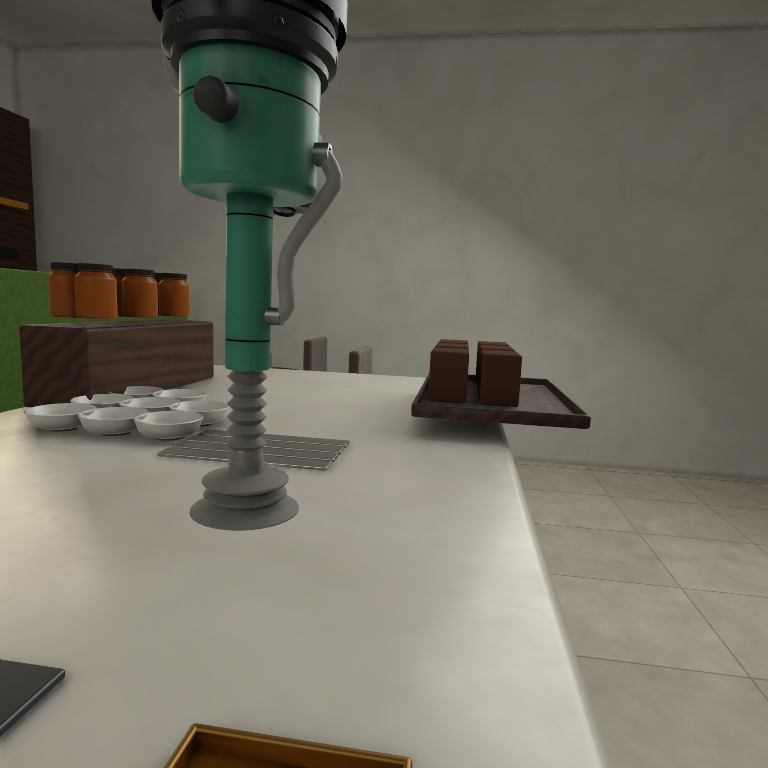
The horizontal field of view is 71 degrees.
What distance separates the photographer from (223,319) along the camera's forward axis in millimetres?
4555

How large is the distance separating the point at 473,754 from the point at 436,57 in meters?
4.56

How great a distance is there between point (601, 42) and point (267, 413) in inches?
157.35

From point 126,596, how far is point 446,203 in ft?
13.28

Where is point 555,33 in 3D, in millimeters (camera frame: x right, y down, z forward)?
(1238, -2529, 3883)

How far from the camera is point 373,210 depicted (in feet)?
13.93

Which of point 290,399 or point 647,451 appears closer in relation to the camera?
point 290,399

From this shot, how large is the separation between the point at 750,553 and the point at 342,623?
10.172ft

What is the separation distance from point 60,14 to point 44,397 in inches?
161.62

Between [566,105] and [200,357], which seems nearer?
[200,357]

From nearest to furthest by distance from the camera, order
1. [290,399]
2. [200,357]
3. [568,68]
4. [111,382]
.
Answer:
[111,382] → [290,399] → [200,357] → [568,68]

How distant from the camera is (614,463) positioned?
4.24 meters

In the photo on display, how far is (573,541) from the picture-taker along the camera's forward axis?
9.374ft

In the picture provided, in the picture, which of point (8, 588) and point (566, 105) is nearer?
point (8, 588)

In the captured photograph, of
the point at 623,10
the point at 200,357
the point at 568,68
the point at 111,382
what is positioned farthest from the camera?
the point at 568,68

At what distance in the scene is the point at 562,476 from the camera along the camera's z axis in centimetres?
397.8

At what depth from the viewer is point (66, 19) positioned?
4.00 meters

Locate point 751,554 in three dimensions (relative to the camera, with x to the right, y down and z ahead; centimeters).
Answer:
(190.5, 88.4, 278.9)

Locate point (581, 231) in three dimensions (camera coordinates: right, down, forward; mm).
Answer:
(1483, -1145, 4041)

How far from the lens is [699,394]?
4077 millimetres

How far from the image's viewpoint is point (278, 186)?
192 millimetres

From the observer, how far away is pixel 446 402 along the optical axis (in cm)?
132.7

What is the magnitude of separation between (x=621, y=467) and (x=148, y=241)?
4.30 meters
